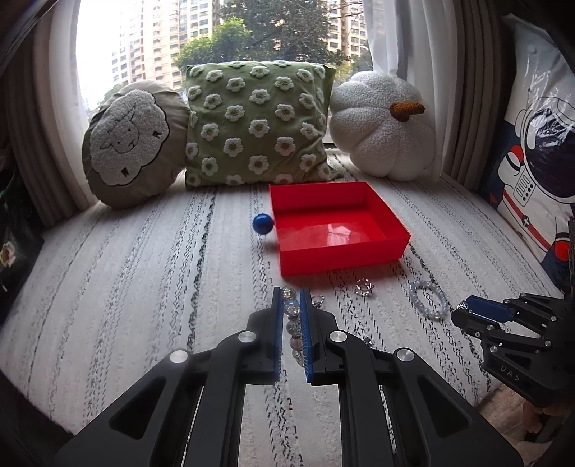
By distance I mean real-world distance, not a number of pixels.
the spot at (167,87) to the spot at (424,162) straight line = 75.5 cm
the spot at (365,312) to the spot at (299,417) straight line = 15.6 cm
the spot at (352,342) to the spot at (156,100) straight line = 63.4 cm
range to the spot at (424,162) = 51.1 cm
